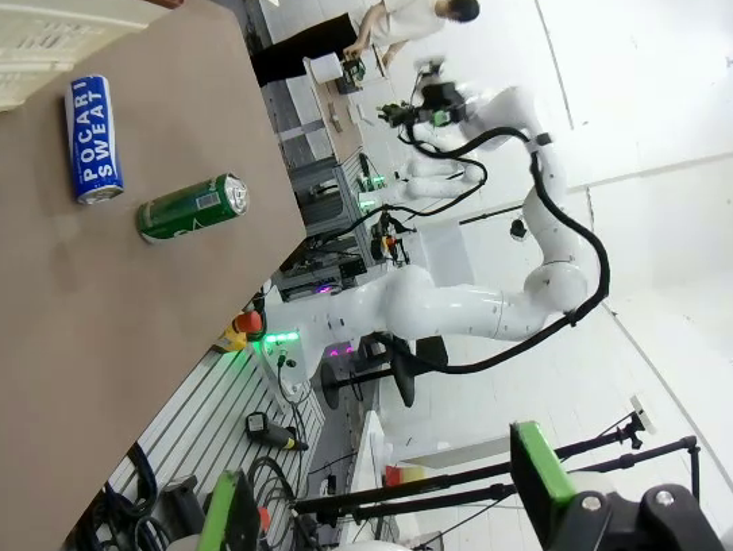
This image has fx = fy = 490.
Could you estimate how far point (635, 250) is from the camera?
It's 420.5 cm away.
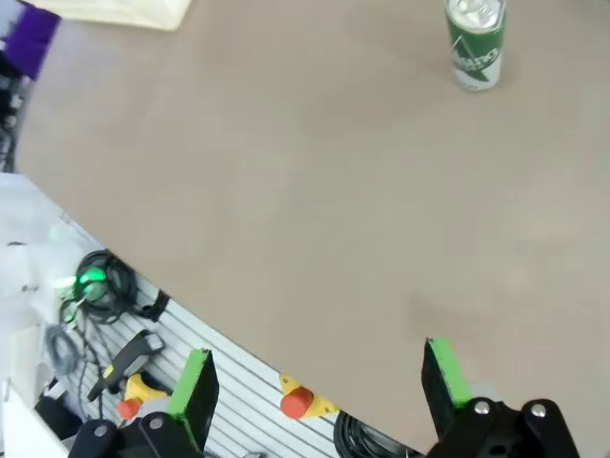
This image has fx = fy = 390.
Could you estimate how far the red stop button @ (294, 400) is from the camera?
It's 48.7 cm away.
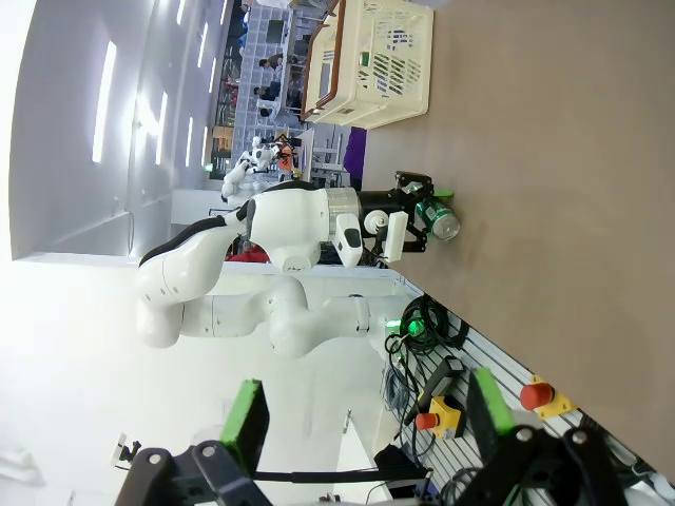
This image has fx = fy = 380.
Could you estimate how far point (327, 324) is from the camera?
It's 95.2 cm away.
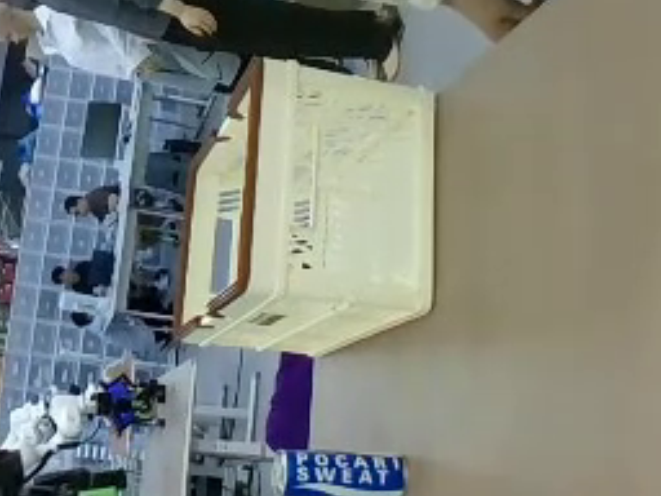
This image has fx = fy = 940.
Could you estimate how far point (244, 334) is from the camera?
It's 111.8 cm away.
